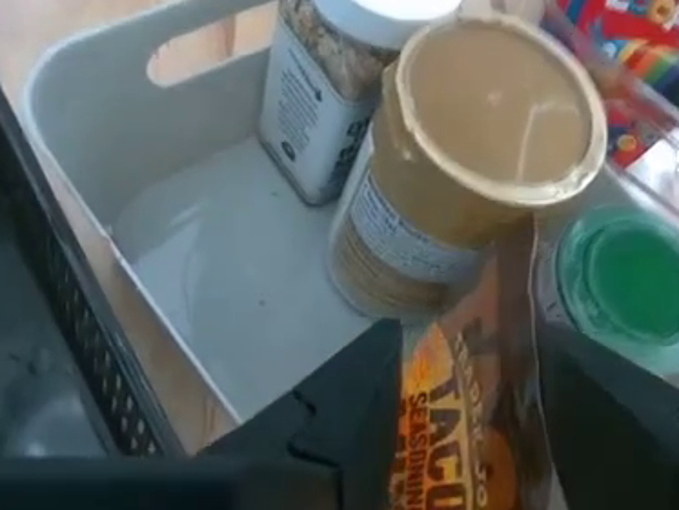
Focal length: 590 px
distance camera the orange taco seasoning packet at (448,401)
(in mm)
121 mm
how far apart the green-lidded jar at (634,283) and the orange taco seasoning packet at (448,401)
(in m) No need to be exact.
0.06 m
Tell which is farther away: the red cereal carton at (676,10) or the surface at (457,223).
The red cereal carton at (676,10)
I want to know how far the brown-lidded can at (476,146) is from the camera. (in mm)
139 mm
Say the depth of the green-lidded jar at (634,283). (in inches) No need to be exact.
5 in
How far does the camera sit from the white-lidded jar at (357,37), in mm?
160 mm
